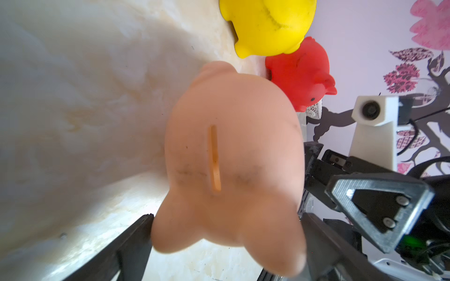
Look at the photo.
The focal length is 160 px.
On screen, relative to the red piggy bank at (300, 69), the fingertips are lower.
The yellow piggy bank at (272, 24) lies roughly 7 in from the fingertips.
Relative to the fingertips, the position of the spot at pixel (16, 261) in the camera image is lower.
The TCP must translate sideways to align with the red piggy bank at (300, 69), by 5 in right.
